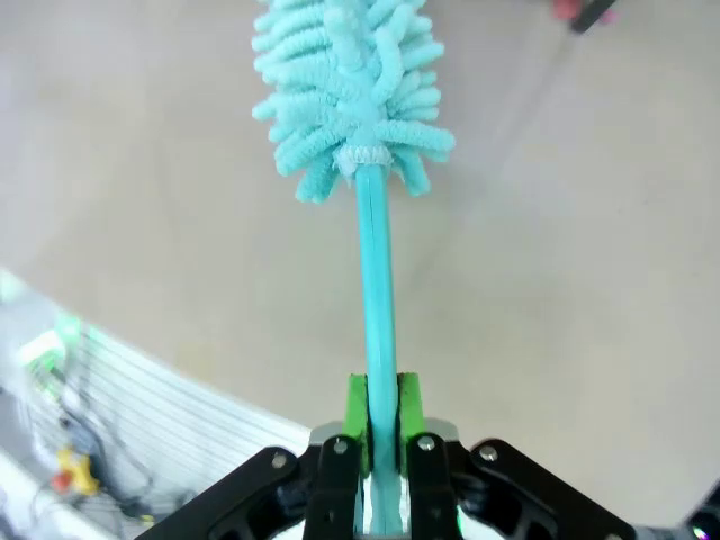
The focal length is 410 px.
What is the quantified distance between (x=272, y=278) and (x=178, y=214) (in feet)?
0.338

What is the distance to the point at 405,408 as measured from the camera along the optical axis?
0.381 feet

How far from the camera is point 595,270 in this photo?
0.257m

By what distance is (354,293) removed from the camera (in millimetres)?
307

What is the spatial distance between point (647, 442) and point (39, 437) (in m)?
0.991

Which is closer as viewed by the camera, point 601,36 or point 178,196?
point 601,36

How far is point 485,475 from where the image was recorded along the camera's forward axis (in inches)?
3.43

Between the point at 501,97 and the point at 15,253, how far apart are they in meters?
0.573

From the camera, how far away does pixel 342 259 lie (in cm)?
30.4

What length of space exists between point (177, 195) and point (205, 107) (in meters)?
0.079

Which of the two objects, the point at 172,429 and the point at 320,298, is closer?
the point at 320,298

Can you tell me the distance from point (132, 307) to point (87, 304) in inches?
2.93

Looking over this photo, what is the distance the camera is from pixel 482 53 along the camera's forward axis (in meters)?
0.242

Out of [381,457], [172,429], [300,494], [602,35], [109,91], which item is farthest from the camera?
[172,429]

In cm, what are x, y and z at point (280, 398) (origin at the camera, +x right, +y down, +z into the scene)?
(-6.0, 10.4, 35.1)

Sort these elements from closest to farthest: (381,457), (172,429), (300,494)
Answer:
(300,494) < (381,457) < (172,429)

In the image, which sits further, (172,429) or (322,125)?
(172,429)

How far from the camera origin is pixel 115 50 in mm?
309

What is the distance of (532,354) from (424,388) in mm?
88

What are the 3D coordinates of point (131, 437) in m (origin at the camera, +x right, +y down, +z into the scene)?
(-0.359, 0.257, 0.582)

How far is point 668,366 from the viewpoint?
0.254m

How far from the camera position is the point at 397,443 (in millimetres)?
115

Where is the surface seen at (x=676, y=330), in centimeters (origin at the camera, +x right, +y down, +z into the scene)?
(25.7, 3.8, 24.7)
